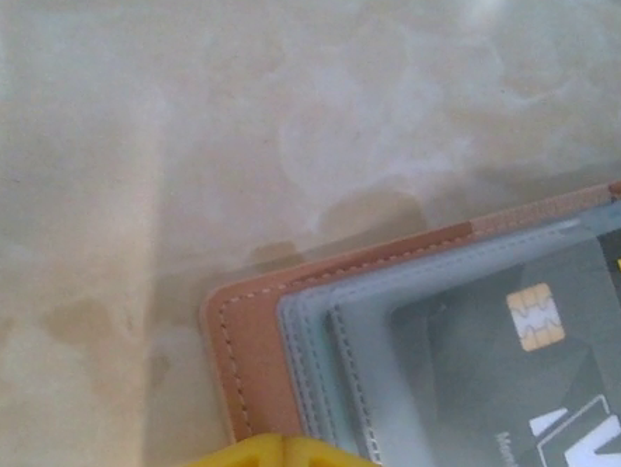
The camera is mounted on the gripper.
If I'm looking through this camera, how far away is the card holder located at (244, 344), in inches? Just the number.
3.8
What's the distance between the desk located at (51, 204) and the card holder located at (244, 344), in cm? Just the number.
3.9
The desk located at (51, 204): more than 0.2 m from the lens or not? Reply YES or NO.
NO
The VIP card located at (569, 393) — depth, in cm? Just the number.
10.4
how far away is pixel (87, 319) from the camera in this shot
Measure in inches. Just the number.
3.4
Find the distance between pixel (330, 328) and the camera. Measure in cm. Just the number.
9.7
